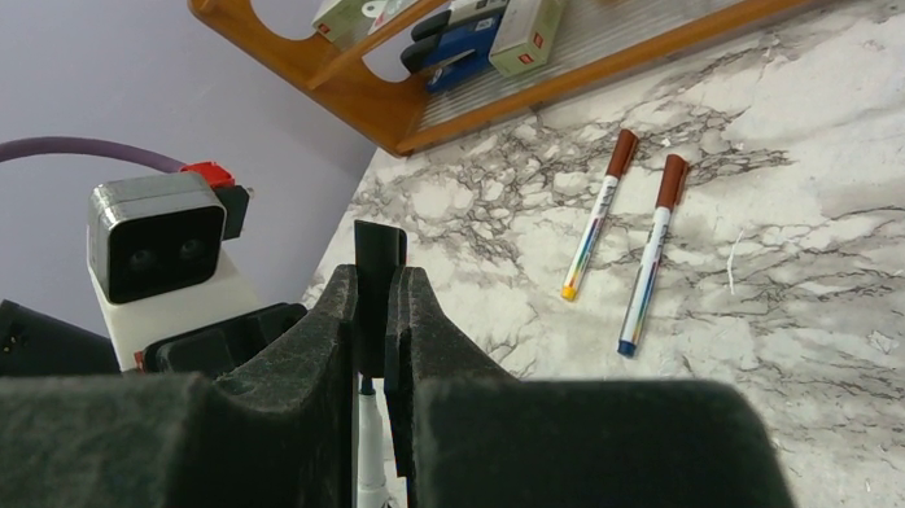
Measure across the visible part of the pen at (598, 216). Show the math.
Real span ≈ 14.0 cm
Edges: (568, 300), (631, 131)
Apparent span = sqrt((631 - 568)^2 + (300 - 131)^2) = 180 px
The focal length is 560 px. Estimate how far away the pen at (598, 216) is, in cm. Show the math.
Depth = focal length * real span / apparent span = 560 * 14.0 / 180 = 43.6 cm
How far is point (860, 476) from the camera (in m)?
0.238
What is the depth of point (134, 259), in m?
0.196
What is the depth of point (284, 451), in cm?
4.8
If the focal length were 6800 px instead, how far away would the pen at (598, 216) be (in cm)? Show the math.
Depth = focal length * real span / apparent span = 6800 * 14.0 / 180 = 528.9 cm
